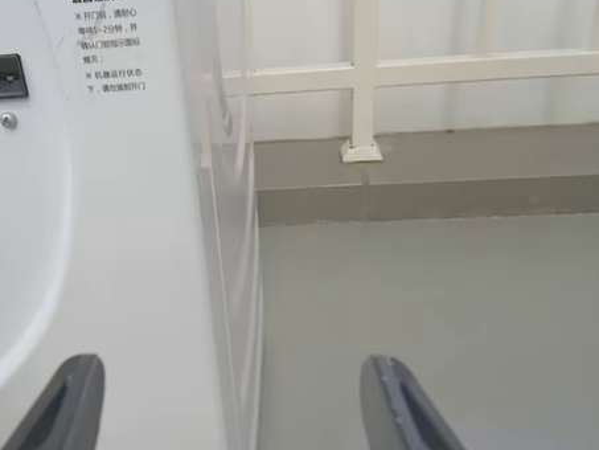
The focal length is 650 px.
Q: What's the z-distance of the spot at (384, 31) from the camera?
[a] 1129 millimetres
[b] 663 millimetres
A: [a] 1129 millimetres
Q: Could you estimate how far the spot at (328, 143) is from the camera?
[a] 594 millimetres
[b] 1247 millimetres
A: [b] 1247 millimetres
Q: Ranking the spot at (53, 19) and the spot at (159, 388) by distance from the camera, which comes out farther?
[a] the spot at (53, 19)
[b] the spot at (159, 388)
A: [b] the spot at (159, 388)
